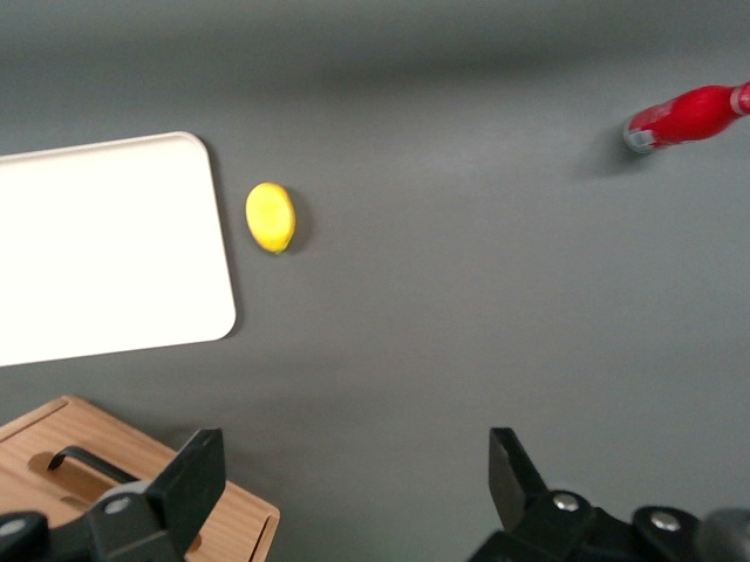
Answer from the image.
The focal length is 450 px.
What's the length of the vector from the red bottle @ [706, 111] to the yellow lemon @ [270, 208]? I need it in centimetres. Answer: 47.0
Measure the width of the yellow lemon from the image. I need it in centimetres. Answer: 5.5
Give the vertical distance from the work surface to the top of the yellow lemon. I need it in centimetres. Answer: 4.3
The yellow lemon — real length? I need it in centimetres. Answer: 8.3
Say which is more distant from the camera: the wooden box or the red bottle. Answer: wooden box
